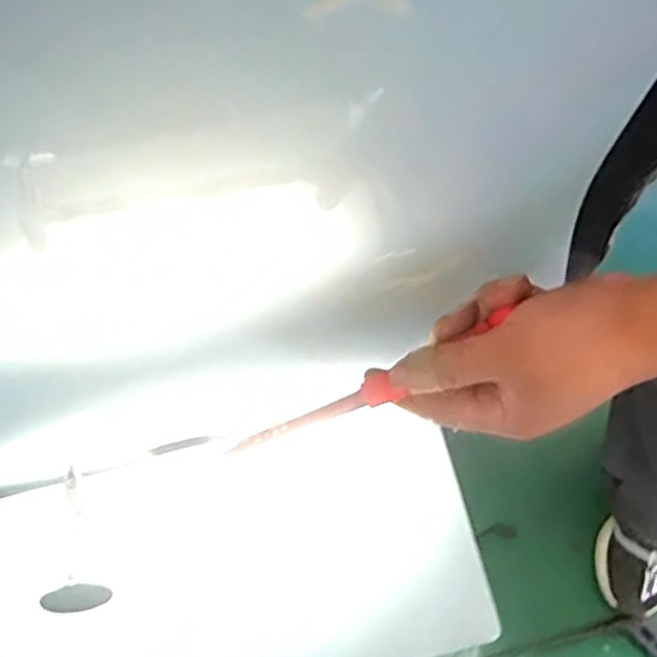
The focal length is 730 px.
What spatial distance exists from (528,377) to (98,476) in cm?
35.8

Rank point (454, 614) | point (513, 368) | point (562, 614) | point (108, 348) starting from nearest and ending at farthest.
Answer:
point (513, 368) < point (108, 348) < point (454, 614) < point (562, 614)

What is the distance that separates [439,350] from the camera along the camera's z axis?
399 mm

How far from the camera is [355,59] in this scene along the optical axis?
42.1 centimetres

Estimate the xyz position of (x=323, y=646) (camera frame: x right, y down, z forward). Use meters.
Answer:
(-0.003, 0.228, 0.536)

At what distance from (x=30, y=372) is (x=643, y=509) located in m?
0.865

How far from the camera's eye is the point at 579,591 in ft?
3.506

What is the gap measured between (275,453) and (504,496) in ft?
2.195

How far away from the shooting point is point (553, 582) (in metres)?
1.083

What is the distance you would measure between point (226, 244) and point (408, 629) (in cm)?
30.9

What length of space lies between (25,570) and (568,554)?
81.0 cm

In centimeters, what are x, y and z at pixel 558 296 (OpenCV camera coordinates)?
(12.3, -1.7, 38.6)

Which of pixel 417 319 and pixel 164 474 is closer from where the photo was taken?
pixel 417 319

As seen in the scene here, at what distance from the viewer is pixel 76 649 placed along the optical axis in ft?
1.783

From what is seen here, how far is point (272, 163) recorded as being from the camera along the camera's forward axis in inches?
17.27

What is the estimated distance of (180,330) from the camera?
44.1 cm

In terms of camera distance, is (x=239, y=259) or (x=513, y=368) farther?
(x=239, y=259)

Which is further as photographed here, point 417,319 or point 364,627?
point 364,627

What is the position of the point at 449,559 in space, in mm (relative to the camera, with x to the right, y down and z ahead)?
(92, 173, 554)

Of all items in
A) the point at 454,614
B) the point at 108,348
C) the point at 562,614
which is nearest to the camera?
the point at 108,348

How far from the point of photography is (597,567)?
3.484 feet

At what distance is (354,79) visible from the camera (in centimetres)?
42.5

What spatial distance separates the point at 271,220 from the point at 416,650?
32.3 centimetres
